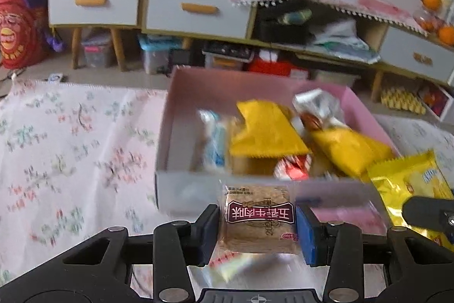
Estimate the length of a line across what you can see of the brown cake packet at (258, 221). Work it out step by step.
True span ≈ 3.6 cm
Opposite edges: (258, 253), (260, 186)
Span in pixels = √((260 − 258)² + (253 − 186)²) = 67 px
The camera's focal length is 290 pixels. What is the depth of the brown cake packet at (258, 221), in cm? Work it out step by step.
Depth = focal length × true span ÷ span in pixels = 290 × 3.6 ÷ 67 = 15.6 cm
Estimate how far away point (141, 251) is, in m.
0.090
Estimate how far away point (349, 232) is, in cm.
9.6
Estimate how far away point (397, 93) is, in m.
1.354
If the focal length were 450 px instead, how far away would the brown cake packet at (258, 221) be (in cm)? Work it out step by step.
Depth = focal length × true span ÷ span in pixels = 450 × 3.6 ÷ 67 = 24.2 cm
